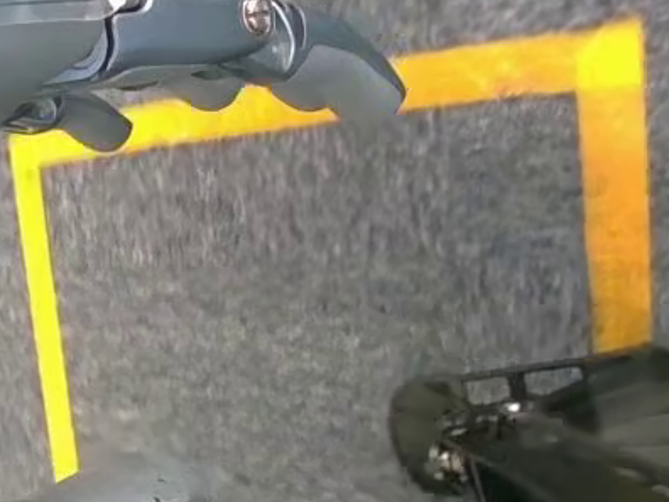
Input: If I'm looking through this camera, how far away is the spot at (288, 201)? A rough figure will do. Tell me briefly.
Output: Its depth is about 0.68 m.
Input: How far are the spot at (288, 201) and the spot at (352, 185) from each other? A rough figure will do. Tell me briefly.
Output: It's about 0.06 m.
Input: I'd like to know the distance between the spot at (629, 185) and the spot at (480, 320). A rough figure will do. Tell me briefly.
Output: 0.15 m or so.
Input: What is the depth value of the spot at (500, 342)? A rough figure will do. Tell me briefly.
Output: The camera is 0.64 m from the spot at (500, 342).
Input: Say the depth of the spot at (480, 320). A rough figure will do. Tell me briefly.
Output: Its depth is about 0.64 m.
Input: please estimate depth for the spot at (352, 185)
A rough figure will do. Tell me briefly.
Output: I'd estimate 0.66 m.
